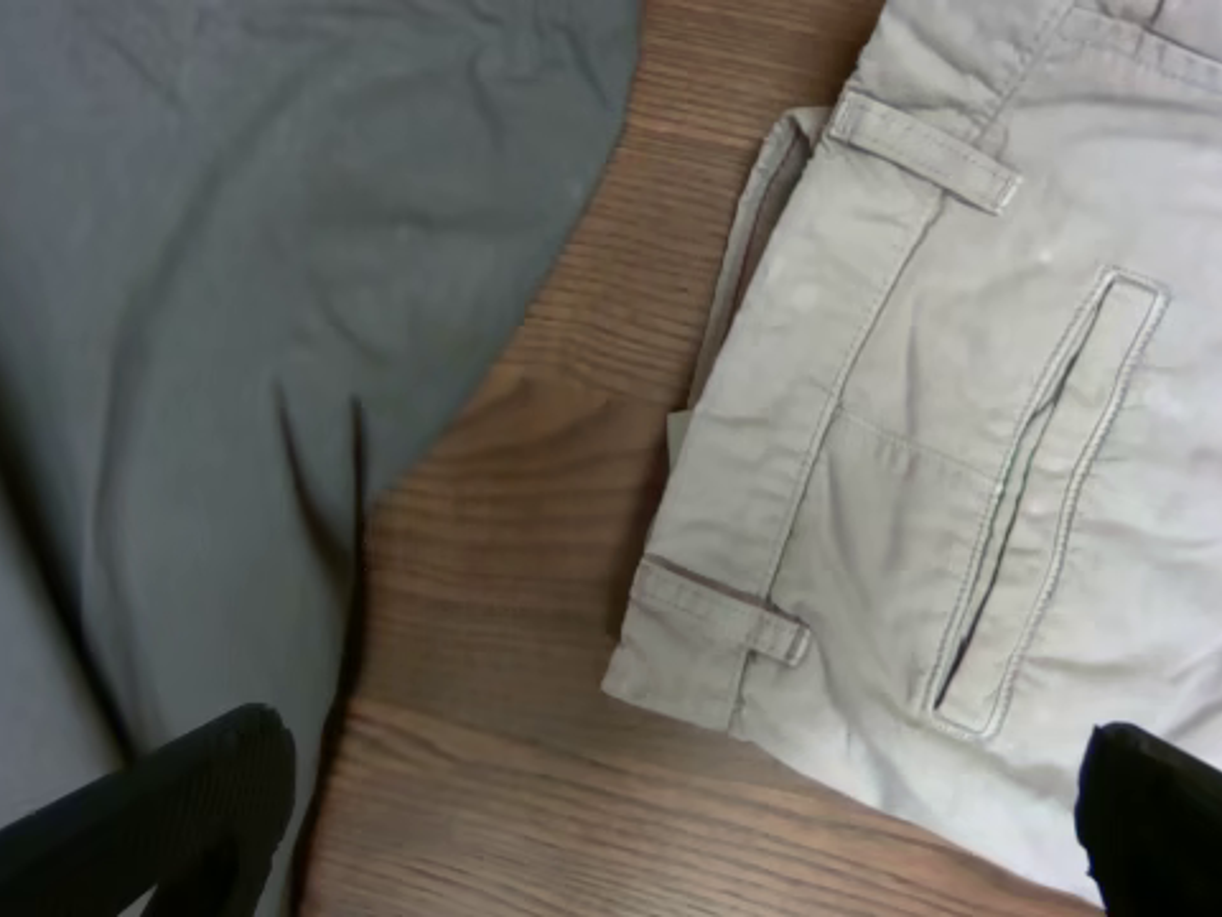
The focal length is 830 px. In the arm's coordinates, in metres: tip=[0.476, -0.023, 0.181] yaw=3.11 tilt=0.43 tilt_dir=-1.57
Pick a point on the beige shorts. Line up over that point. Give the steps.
Beige shorts: at (1085, 480)
Spot straight below the gripper: (695, 553)
Offset right in the picture ≈ 0.125 m
Offset up in the picture ≈ 0.025 m
Picture right, in the arm's axes = (cos(yaw), sin(yaw)) = (cos(3.11), sin(3.11)) = (-1.000, 0.032)
Picture up, in the arm's axes = (-sin(yaw), cos(yaw)) = (-0.032, -1.000)
Move = offset right × picture right + offset up × picture up = 0.125 × (-1.000, 0.032) + 0.025 × (-0.032, -1.000) = (-0.126, -0.021) m
Goal = tip + move = (0.476, -0.023) + (-0.126, -0.021) = (0.350, -0.044) m
Length of the move = √((-0.126)² + (-0.021)²) = 0.128 m
Already lined up (within 0.02 m)? 0.128 ≥ 0.02, so no
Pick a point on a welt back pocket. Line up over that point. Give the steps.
Welt back pocket: at (1019, 551)
Spot straight below the gripper: (695, 553)
Offset right in the picture ≈ 0.104 m
Offset up in the picture ≈ 0.002 m
Picture right, in the arm's axes = (cos(yaw), sin(yaw)) = (cos(3.11), sin(3.11)) = (-1.000, 0.032)
Picture up, in the arm's axes = (-sin(yaw), cos(yaw)) = (-0.032, -1.000)
Move = offset right × picture right + offset up × picture up = 0.104 × (-1.000, 0.032) + 0.002 × (-0.032, -1.000) = (-0.104, 0.001) m
Goal = tip + move = (0.476, -0.023) + (-0.104, 0.001) = (0.372, -0.022) m
Length of the move = √((-0.104)² + 0.001²) = 0.104 m
Already lined up (within 0.02 m)? 0.104 ≥ 0.02, so no
